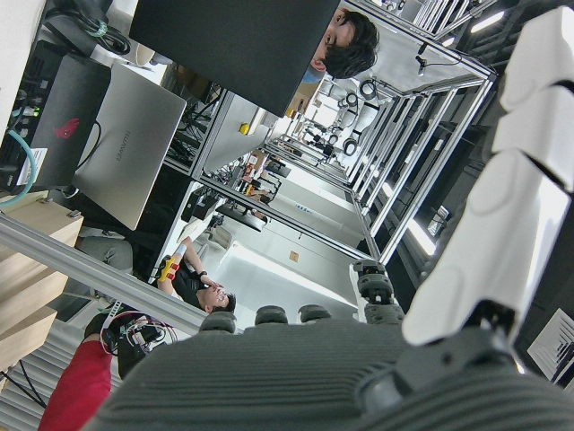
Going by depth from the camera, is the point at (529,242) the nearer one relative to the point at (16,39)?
Yes.

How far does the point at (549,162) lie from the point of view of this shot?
Approximately 63 mm.

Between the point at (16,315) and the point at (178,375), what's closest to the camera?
It's the point at (178,375).

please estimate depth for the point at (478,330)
Close to 61 mm.

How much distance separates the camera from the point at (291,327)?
Close to 100 mm.

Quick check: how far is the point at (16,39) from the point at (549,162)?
About 646 mm.

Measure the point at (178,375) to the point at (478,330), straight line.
Somewhere around 54 mm.

